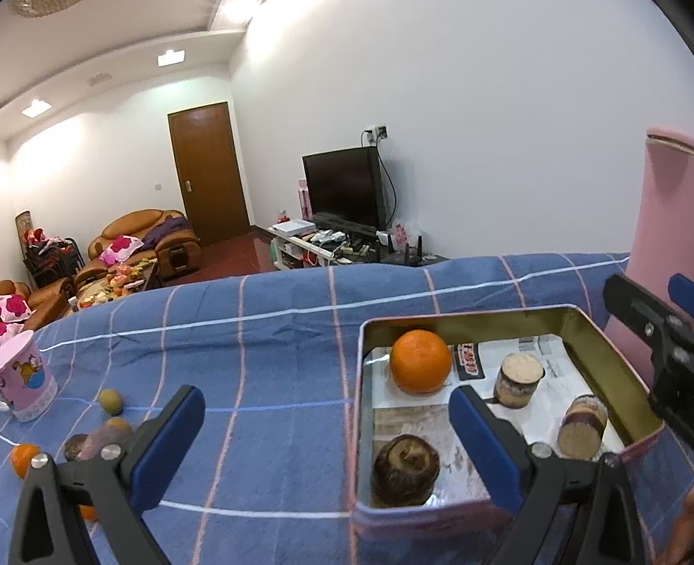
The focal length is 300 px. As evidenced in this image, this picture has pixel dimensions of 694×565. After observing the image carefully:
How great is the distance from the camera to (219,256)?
3.48m

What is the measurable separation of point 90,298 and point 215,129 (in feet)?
10.44

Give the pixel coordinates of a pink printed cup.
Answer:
(22, 377)

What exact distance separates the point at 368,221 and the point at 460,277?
136.6 centimetres

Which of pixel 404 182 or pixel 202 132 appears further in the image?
pixel 202 132

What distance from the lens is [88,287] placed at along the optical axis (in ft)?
5.53

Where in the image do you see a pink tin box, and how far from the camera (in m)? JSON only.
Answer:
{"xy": [475, 318], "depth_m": 0.223}

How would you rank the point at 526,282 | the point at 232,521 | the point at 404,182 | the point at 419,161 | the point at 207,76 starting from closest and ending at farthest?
1. the point at 232,521
2. the point at 526,282
3. the point at 419,161
4. the point at 404,182
5. the point at 207,76

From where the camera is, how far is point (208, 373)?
243mm

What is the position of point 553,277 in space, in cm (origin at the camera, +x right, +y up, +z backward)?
(21.5, 0.9, -25.5)

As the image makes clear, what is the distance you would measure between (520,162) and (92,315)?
49.60 inches

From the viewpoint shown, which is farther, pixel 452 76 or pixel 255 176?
pixel 255 176

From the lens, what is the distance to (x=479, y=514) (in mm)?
93

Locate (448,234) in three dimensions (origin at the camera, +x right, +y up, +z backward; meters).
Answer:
(0.479, 0.230, -1.337)

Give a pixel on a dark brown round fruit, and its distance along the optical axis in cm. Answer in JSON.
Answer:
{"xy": [405, 472], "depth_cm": 13.1}

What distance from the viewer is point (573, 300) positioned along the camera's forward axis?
243 millimetres

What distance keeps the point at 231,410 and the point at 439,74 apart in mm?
1403

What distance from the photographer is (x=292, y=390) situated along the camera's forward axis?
22.8 centimetres

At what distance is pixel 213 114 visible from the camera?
3.48 m

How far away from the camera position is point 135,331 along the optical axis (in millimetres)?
265
